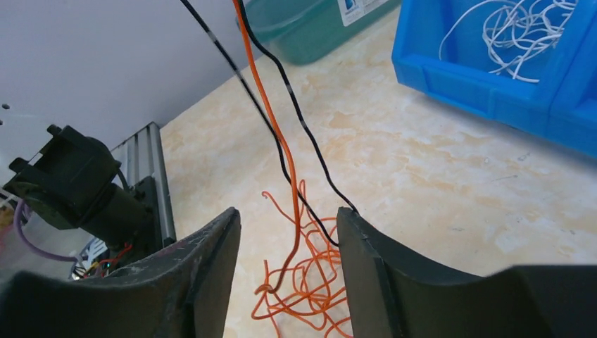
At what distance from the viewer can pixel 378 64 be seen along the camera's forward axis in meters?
0.411

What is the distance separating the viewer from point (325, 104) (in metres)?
0.406

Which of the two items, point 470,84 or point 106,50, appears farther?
point 106,50

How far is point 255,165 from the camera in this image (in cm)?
38.6

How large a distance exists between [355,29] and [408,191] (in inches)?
12.72

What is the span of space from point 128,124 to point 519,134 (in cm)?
66.3

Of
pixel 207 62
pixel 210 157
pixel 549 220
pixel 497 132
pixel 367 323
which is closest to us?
pixel 367 323

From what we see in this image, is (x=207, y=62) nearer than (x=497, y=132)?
No

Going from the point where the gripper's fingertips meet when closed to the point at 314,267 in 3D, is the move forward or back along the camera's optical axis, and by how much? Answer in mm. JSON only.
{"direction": "forward", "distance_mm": 108}

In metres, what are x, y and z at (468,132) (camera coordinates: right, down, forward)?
(0.155, -0.035, 0.276)

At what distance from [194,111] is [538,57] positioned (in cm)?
52.4

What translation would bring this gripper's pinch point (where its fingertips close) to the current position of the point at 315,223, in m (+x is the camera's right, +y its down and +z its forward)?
(0.020, 0.029, 0.138)

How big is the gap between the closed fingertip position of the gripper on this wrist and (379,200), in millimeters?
144

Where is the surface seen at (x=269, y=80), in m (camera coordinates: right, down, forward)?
(-0.050, -0.156, 0.525)

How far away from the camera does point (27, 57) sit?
51.3 cm

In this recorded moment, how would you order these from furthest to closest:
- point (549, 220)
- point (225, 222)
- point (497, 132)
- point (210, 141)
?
point (210, 141) > point (497, 132) > point (549, 220) > point (225, 222)

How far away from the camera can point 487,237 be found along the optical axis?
212mm

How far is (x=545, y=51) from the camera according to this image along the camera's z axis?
27.8 centimetres

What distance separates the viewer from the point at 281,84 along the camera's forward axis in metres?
0.497

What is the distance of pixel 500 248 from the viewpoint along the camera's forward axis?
0.204 m

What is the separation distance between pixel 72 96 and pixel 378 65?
55.7cm

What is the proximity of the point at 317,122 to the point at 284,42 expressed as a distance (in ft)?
0.508

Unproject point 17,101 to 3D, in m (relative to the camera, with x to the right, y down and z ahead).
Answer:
(-0.503, -0.125, 0.538)

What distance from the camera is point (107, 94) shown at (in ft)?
1.925

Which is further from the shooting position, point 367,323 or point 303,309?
point 303,309

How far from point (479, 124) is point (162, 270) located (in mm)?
291

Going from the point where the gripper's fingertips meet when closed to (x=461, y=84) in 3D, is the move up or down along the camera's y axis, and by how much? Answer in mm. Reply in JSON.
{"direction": "up", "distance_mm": 93}
